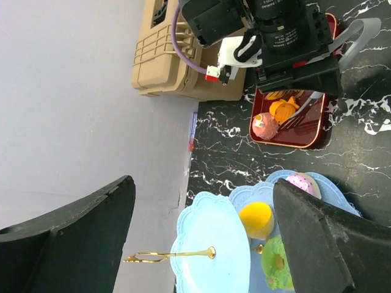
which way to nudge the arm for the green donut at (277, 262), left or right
Right
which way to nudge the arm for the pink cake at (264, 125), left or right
Right
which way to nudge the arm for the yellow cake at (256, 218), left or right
Right
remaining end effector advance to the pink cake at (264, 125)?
Around 29.2cm
